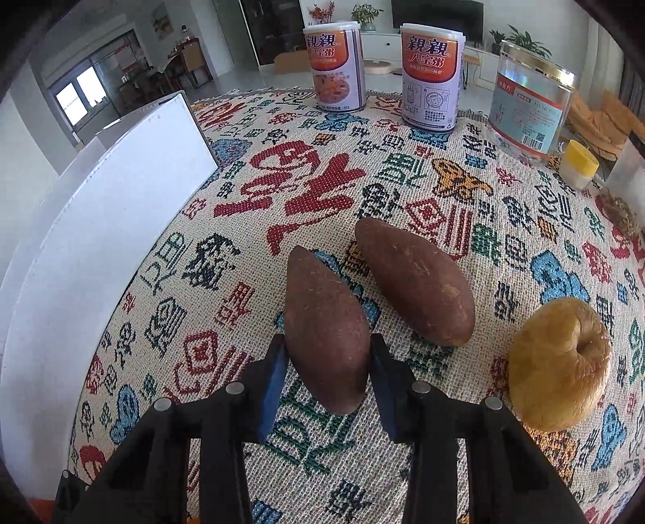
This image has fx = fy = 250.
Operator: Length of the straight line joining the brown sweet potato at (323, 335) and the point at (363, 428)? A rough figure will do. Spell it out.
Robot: Six centimetres
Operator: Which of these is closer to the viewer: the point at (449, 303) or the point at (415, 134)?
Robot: The point at (449, 303)
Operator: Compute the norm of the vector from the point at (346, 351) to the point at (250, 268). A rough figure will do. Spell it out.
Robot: Ten centimetres
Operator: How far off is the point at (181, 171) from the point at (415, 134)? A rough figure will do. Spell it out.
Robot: Twenty-three centimetres
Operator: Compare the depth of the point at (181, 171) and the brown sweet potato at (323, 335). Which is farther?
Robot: The point at (181, 171)
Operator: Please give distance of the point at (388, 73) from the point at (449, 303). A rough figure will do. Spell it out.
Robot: Two hundred forty-seven centimetres
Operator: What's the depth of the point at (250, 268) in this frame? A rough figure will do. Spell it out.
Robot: Sixteen centimetres
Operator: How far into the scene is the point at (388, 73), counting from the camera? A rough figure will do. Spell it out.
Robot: One hundred sixty-four centimetres
